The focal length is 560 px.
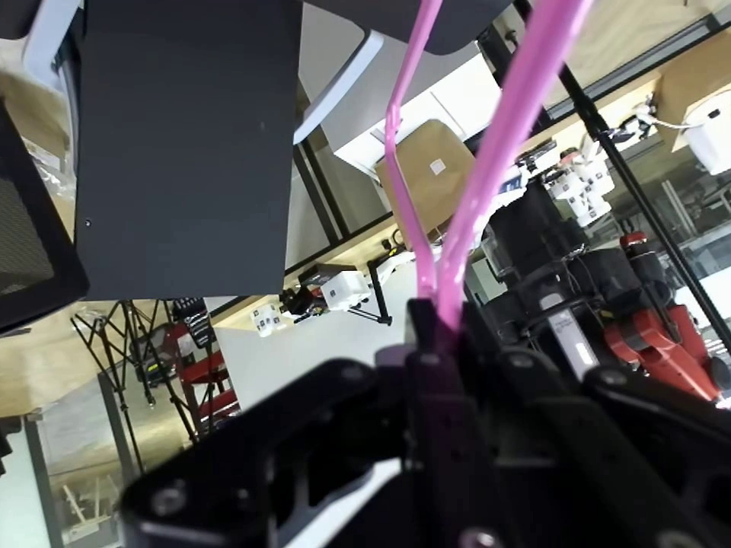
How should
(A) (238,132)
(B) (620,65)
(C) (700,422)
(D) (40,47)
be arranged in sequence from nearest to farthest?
(C) (700,422)
(D) (40,47)
(A) (238,132)
(B) (620,65)

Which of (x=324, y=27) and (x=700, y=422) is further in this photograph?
(x=324, y=27)

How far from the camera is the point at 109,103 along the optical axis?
0.816m

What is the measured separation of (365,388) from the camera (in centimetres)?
11.8

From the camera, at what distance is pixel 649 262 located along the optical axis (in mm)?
2383

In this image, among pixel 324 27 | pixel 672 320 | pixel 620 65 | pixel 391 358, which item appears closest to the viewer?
pixel 391 358

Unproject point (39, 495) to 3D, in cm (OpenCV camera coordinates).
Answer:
(-241.7, 164.1, 404.0)

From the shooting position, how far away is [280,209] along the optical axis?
1.120m

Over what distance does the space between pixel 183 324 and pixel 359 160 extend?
2.290 metres

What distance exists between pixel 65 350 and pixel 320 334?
210.8 centimetres

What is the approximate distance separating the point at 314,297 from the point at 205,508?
79.38 inches

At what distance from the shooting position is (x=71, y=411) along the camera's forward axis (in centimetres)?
422.1

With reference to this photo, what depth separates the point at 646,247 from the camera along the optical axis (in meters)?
2.439

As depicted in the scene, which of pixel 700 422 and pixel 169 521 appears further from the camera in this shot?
pixel 700 422

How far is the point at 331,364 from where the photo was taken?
12.1 cm

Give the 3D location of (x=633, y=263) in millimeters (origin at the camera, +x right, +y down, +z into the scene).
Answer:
(1115, -43, 2381)

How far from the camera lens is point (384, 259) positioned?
2.131 m

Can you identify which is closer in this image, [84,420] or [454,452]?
[454,452]

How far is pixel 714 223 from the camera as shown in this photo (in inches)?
119.02

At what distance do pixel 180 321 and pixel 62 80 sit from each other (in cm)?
286.4

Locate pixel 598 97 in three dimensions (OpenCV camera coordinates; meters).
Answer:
(0.706, -0.539, 1.733)

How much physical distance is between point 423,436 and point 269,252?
1036 millimetres

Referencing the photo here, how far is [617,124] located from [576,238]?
392mm
